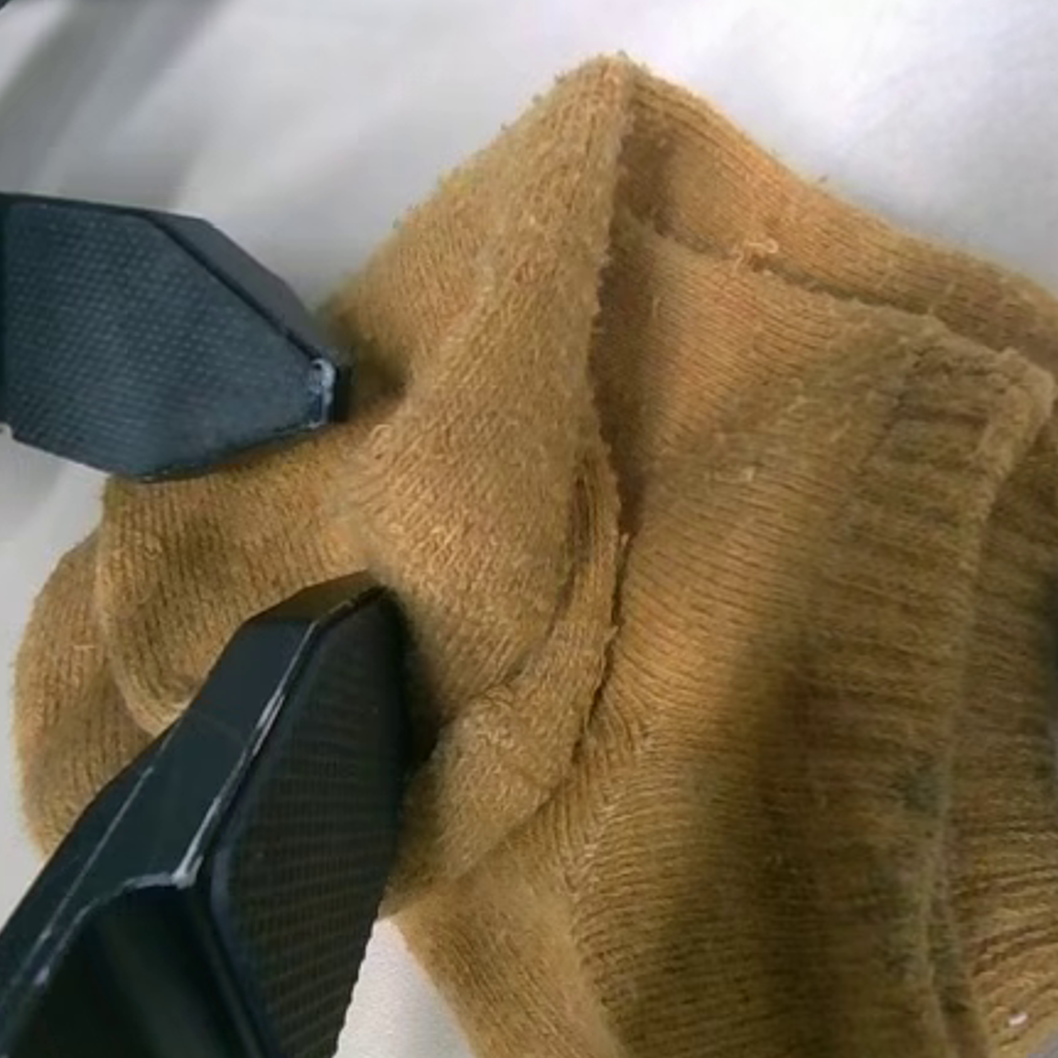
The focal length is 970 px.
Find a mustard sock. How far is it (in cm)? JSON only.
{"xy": [698, 629], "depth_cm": 8.5}
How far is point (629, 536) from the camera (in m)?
0.09
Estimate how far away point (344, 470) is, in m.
0.10
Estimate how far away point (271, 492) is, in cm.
10.7
